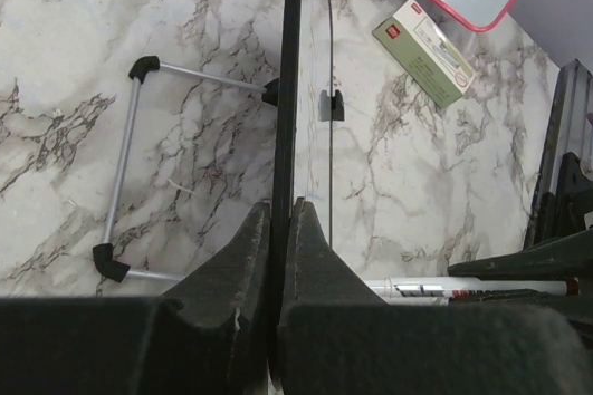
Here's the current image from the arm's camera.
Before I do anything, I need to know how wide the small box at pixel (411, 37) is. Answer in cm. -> Close to 5.4 cm.
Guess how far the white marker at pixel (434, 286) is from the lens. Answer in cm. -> Estimated at 24.1 cm.
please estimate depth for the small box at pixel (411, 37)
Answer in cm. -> Looks like 48.9 cm.
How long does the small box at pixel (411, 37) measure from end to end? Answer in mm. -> 108 mm or so.
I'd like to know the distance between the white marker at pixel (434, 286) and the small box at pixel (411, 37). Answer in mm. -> Straight line: 311 mm.
